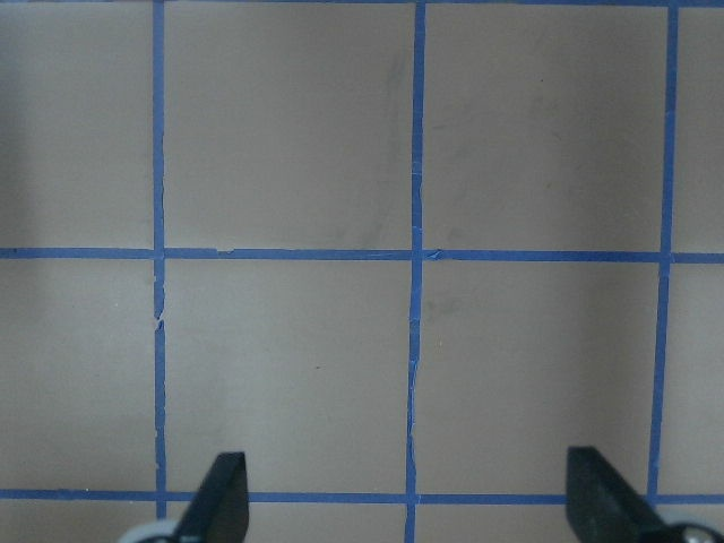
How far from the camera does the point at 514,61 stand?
19.22 inches

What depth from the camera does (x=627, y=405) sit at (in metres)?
0.509

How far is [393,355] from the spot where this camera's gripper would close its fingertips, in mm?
346

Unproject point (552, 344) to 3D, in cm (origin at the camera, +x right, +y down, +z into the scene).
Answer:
(18.2, 6.8, 50.5)

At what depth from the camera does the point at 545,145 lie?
493 millimetres

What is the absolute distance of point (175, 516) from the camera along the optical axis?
1.682ft

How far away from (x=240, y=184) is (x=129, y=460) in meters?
0.289

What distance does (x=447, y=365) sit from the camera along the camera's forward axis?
50.6 centimetres

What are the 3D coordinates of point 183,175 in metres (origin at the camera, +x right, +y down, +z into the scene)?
(-0.169, -0.092, 0.493)

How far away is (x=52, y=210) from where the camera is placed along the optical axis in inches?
19.47

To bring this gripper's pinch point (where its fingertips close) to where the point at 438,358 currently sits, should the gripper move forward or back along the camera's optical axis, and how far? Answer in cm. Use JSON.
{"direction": "forward", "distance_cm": 34.5}

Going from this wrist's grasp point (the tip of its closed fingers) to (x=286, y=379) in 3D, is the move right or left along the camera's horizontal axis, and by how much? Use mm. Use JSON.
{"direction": "left", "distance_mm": 86}

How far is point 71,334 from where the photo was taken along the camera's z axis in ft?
1.645

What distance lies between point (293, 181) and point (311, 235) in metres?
0.054

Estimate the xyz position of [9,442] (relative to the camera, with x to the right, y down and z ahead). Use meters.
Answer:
(-0.344, 0.165, 0.507)

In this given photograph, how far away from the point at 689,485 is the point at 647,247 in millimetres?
240

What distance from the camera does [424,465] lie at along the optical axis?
1.677 ft

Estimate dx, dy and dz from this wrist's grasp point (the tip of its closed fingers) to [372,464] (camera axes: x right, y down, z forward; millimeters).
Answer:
(-3, 128, 351)

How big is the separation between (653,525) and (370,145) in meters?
0.424

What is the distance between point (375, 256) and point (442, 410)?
0.534ft

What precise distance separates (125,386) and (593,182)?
1.599 feet

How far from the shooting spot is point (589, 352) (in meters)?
0.505
